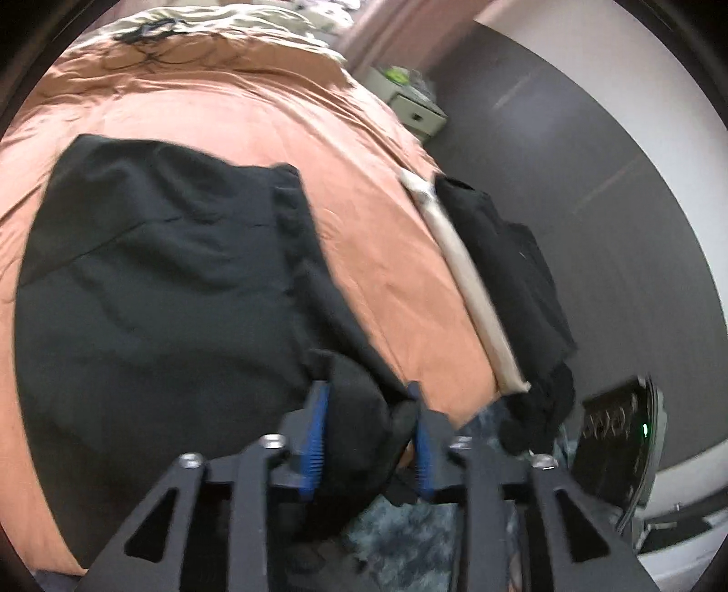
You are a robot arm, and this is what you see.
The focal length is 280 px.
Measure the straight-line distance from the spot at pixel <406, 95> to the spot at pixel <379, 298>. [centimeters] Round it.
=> approx 139 cm
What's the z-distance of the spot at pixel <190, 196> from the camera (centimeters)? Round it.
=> Depth: 22 cm.
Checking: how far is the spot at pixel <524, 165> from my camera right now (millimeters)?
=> I'd say 1114 mm.
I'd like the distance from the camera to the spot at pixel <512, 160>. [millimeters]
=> The depth is 1158 mm.
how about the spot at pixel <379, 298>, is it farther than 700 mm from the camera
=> no
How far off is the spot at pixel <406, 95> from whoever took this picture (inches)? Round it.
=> Estimated at 44 in.
